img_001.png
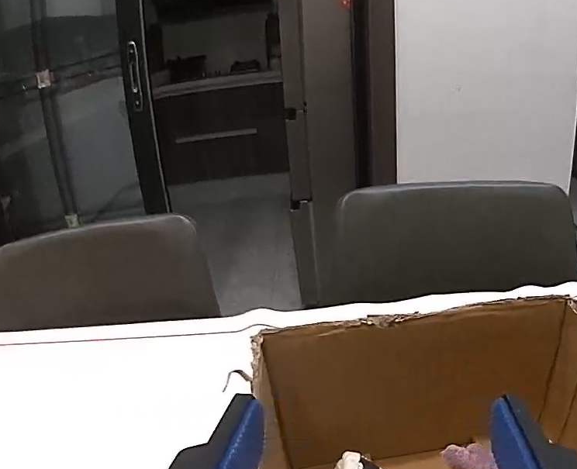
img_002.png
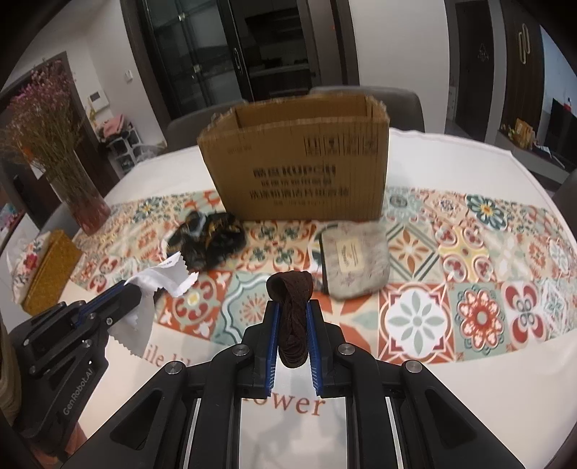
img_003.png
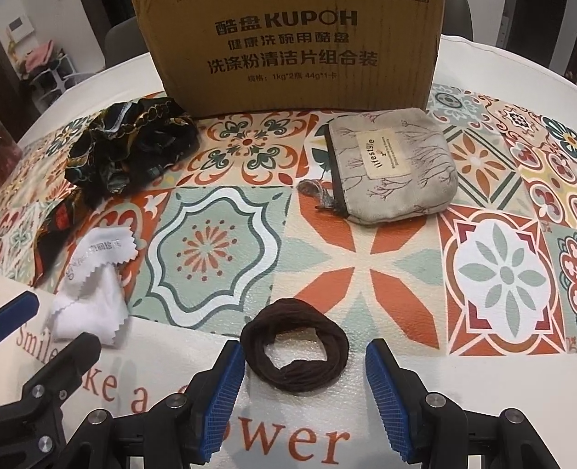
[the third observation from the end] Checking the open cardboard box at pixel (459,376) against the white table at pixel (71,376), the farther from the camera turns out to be the white table.
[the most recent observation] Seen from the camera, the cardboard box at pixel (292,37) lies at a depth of 17.5 cm.
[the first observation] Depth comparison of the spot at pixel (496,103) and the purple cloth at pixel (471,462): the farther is the spot at pixel (496,103).
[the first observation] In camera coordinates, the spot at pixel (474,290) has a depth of 64.4 cm.
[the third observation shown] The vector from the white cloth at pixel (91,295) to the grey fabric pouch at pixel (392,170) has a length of 20.8 cm.
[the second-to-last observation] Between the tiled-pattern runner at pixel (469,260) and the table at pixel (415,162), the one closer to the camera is the tiled-pattern runner.
